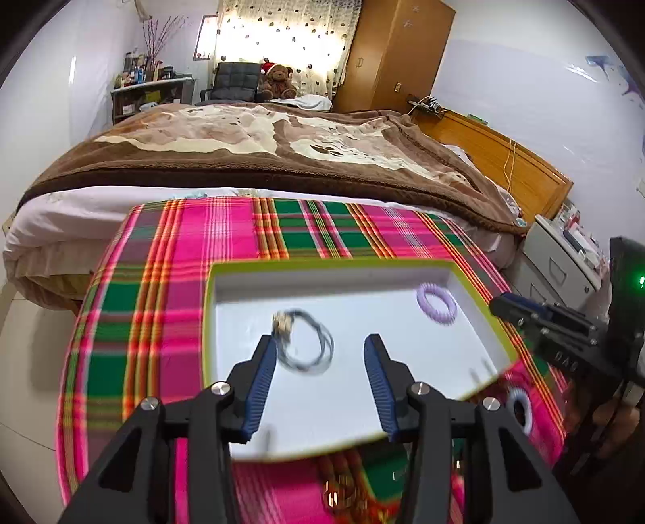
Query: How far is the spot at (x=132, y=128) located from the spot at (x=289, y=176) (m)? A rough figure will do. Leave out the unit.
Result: 0.71
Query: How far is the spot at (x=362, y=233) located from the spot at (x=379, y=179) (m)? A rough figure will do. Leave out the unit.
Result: 0.28
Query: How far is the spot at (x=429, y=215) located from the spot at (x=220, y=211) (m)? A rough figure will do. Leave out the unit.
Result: 0.37
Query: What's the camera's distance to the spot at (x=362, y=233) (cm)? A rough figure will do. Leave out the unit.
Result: 34
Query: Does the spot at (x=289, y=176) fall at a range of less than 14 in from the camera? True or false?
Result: false
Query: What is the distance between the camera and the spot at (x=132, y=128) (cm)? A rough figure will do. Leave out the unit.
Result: 58
